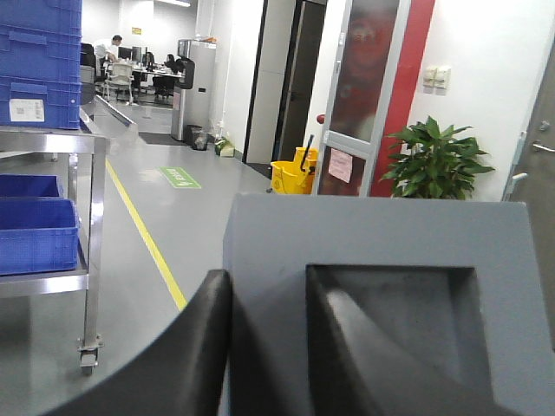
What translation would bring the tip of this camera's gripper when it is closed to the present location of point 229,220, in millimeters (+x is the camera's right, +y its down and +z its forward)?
(-12, -21, 7)

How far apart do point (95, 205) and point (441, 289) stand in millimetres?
1440

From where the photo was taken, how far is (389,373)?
7.0 centimetres

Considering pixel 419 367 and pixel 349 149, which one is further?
pixel 349 149

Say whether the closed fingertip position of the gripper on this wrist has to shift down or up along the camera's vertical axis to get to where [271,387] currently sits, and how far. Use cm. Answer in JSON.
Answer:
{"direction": "down", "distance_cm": 1.9}

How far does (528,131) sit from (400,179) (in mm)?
696

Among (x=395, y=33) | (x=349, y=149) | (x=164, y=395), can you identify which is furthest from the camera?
(x=349, y=149)

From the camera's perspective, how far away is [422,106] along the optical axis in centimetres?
287.9

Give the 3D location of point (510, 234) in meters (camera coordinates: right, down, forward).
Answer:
(0.072, 0.014, 0.129)

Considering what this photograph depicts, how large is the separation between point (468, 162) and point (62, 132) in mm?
2110

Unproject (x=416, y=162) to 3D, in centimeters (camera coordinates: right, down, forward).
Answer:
(85.7, -15.5, 251.0)

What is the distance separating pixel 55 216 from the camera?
1694 mm

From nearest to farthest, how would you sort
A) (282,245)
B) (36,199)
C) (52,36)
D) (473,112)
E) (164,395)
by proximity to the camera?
(164,395), (282,245), (52,36), (36,199), (473,112)

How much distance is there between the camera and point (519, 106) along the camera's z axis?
2296mm

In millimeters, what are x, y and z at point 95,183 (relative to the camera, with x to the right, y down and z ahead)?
(-554, -18, 1369)

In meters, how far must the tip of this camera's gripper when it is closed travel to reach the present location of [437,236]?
0.05

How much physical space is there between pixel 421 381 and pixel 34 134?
1.41 meters

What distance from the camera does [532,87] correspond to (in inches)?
88.22

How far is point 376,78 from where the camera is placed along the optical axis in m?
3.02

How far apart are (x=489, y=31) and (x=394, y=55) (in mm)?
578

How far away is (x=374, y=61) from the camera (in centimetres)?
305.3

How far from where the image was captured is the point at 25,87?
1.36 m

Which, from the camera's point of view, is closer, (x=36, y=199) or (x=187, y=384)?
(x=187, y=384)

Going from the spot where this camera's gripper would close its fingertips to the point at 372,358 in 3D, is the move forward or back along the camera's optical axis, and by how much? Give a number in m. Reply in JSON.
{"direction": "back", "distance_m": 0.046}

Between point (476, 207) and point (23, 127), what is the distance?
4.922 ft

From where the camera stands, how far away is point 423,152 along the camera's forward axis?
2627mm

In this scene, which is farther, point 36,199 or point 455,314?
point 36,199
